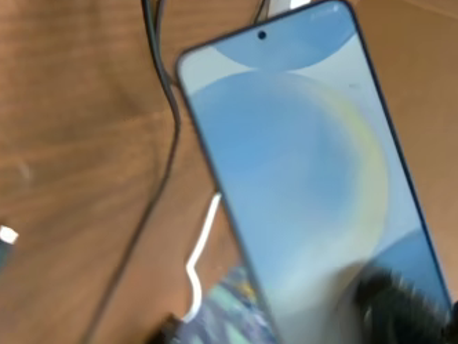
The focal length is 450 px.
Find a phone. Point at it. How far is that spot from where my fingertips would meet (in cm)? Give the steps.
Where the fingertips would meet: pixel (202, 321), depth: about 9.5 cm
Phone: pixel (283, 97), depth: about 17.6 cm
Forward = object depth - fingertip depth = 17.6 - 9.5 = 8.1 cm
Right of the fingertips: about 3.1 cm
Down from the fingertips: about -5.9 cm
Total distance = sqrt(forward^2 + right^2 + down^2) = sqrt(8.1^2 + 3.1^2 + (-5.9)^2) = 10.5 cm
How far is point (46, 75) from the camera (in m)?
0.233
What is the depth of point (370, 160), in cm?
18.0
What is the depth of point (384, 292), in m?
0.180
